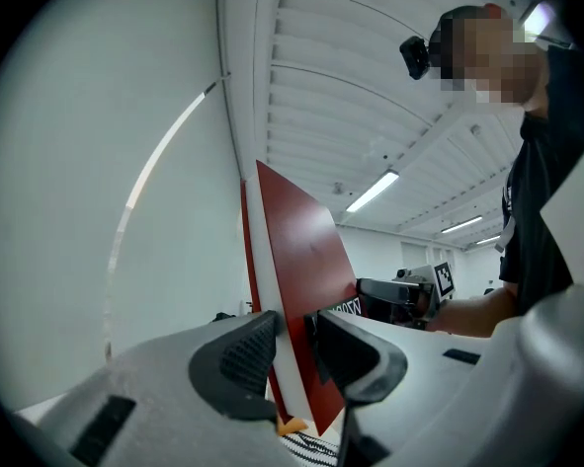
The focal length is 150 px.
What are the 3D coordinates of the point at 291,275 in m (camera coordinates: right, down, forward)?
(-0.001, 0.032, 0.110)

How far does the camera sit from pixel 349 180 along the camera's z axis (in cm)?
235.1

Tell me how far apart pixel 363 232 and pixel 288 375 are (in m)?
4.125

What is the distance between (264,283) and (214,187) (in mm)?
1377

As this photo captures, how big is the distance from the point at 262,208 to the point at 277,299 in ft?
0.237

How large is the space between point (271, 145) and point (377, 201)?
235.5 cm

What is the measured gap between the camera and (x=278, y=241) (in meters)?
0.116

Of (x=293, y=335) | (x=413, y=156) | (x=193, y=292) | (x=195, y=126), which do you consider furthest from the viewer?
(x=413, y=156)

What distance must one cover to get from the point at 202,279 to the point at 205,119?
4.045 ft

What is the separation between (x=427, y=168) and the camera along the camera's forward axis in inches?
67.90

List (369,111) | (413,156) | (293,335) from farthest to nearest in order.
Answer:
(413,156)
(369,111)
(293,335)

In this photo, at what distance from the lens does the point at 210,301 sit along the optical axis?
1333mm

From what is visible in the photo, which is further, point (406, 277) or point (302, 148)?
point (302, 148)

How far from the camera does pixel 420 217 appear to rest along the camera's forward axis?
9.874 feet

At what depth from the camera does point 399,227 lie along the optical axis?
3.698 meters

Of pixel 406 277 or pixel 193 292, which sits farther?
pixel 193 292

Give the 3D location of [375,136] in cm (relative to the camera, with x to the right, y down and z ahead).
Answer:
(100.4, -119.0, 149.6)

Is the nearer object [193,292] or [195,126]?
[195,126]

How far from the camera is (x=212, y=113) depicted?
85.7 cm

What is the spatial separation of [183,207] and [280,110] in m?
1.415

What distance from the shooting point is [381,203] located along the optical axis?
287.5cm

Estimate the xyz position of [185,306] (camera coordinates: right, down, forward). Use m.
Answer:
(-0.744, 0.505, 0.846)

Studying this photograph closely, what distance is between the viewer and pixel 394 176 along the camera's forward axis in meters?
1.559
